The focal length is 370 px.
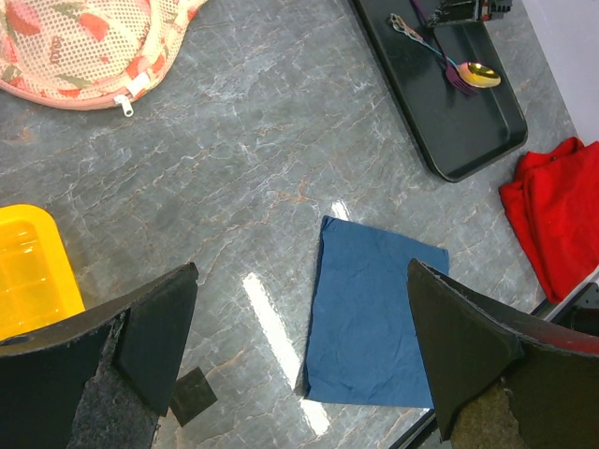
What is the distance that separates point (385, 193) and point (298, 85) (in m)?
0.170

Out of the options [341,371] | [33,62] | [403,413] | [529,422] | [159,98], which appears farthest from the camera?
[403,413]

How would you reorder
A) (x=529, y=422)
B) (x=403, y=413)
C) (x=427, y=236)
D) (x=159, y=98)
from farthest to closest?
(x=427, y=236) > (x=403, y=413) > (x=159, y=98) > (x=529, y=422)

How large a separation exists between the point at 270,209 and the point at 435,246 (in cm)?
23.8

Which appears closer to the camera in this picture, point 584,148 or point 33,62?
point 33,62

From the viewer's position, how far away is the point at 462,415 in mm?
98

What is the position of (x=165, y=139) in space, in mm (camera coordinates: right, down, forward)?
(-136, -84, 356)

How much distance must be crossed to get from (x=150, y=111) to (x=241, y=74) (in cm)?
11.0

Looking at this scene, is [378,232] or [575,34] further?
[575,34]

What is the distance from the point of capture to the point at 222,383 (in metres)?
0.343

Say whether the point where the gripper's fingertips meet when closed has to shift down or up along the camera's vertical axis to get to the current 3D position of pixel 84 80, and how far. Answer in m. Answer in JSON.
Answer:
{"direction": "up", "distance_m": 0.141}

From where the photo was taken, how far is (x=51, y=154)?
0.312 metres

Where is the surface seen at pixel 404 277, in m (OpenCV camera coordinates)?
(0.124, 0.064, 0.454)

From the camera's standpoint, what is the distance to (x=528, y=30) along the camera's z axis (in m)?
0.687

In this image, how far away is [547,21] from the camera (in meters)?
0.692

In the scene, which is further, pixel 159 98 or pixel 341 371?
pixel 341 371

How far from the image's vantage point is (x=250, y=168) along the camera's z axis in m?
0.391

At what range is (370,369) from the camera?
16.19 inches

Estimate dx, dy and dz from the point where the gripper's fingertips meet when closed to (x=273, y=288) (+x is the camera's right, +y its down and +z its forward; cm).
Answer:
(-3.0, 4.6, 23.1)

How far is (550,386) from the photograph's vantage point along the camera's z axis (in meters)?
0.062

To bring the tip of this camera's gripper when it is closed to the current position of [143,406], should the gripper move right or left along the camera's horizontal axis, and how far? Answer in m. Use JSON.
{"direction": "left", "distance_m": 0.043}

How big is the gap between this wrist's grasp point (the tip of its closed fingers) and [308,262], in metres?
0.255

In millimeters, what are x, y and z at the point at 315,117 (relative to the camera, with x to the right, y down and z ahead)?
(13, -130, 439)

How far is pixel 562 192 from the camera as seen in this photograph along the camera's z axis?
610 millimetres

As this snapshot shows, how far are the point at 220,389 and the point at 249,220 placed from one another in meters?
0.165

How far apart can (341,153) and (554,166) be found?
423 mm

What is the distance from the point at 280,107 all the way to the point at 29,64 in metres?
0.232
